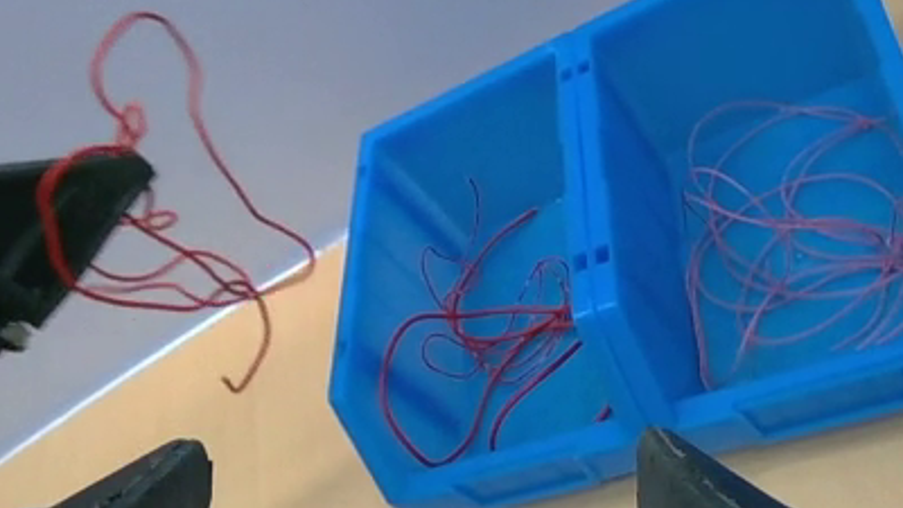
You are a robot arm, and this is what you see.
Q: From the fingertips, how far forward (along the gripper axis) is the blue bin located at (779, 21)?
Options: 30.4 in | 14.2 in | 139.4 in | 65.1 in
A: 14.2 in
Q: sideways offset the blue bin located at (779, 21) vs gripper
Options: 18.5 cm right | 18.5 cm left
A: 18.5 cm right
